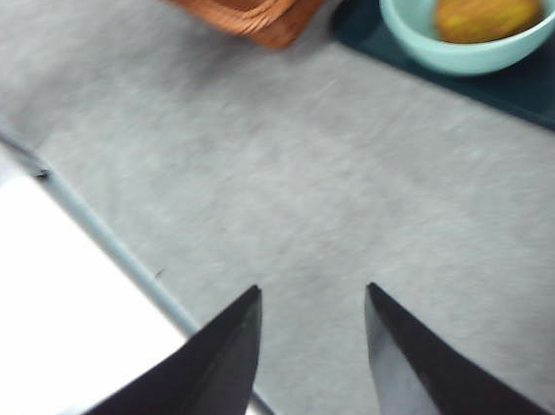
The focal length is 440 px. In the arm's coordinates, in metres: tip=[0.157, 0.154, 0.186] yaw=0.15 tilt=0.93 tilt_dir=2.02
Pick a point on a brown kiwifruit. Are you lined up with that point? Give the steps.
Brown kiwifruit: at (486, 6)
Spot straight below the gripper: (412, 372)
Gap right in the picture ≈ 0.079 m
Gap up in the picture ≈ 0.215 m
Picture right, in the arm's axes = (cos(yaw), sin(yaw)) = (cos(0.15), sin(0.15)) = (0.989, 0.149)
Picture up, in the arm's axes = (-sin(yaw), cos(yaw)) = (-0.149, 0.989)
Move = gap right * picture right + gap up * picture up = 0.079 * (0.989, 0.149) + 0.215 * (-0.149, 0.989) = (0.046, 0.224) m
Goal = tip + move = (0.157, 0.154) + (0.046, 0.224) = (0.203, 0.378) m
Distance to move = sqrt(0.046^2 + 0.224^2) = 0.229 m
Lined up (within 0.02 m)? 0.229 >= 0.02, so no
